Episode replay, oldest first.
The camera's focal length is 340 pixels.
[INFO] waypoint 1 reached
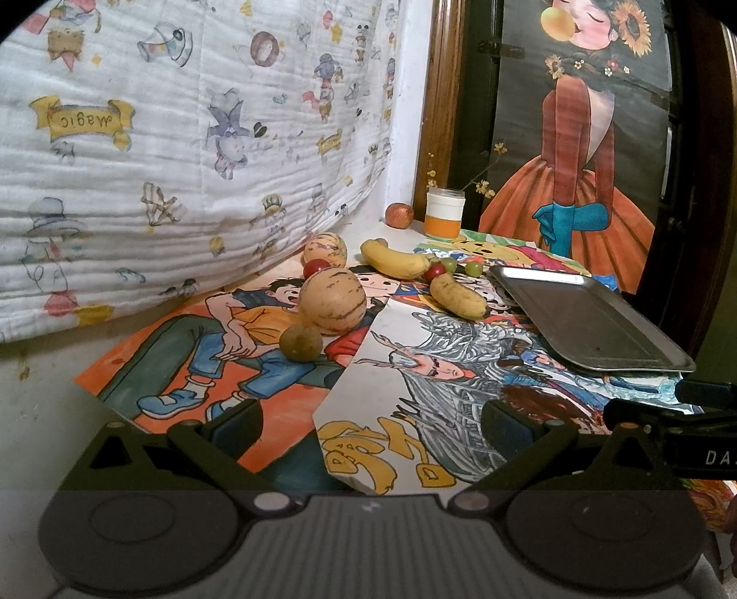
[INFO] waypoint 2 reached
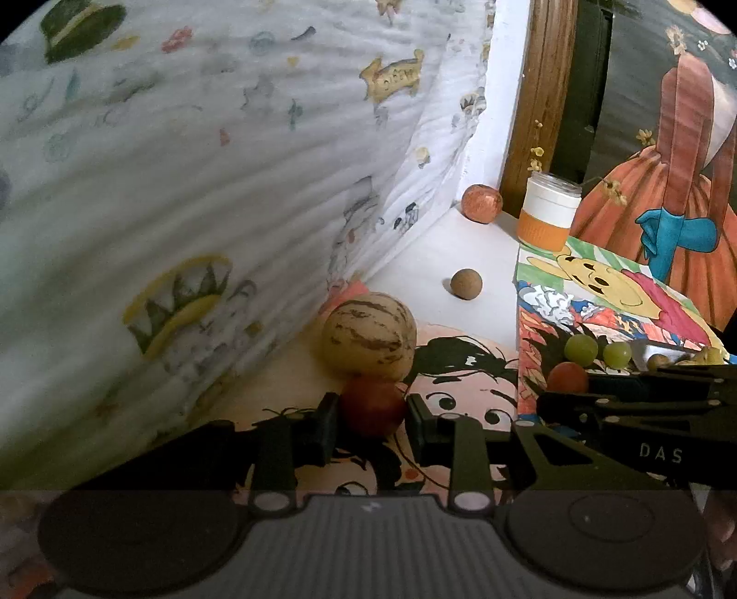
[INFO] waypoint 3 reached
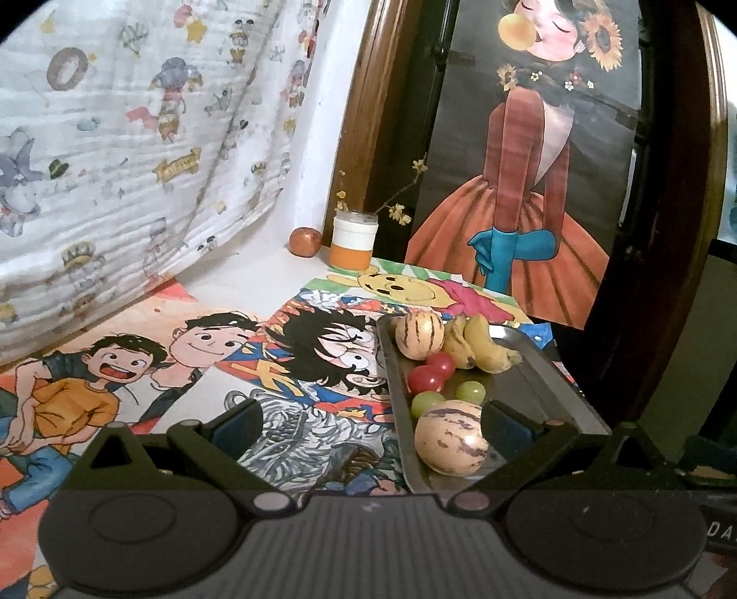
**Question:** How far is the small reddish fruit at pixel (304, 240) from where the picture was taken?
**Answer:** It's 63.9 cm away.

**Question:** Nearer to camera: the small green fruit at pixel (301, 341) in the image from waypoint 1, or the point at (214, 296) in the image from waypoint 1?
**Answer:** The small green fruit at pixel (301, 341) in the image from waypoint 1 is the nearer one.

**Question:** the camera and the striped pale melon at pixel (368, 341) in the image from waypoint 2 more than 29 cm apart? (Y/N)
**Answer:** N.

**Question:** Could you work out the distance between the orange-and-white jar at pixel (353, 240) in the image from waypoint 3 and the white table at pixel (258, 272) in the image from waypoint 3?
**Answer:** Just about 18.0 cm.

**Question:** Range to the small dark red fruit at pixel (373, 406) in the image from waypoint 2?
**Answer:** I'd estimate 14.6 cm.

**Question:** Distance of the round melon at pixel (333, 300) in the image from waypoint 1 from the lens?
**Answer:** Estimated at 24.5 cm.

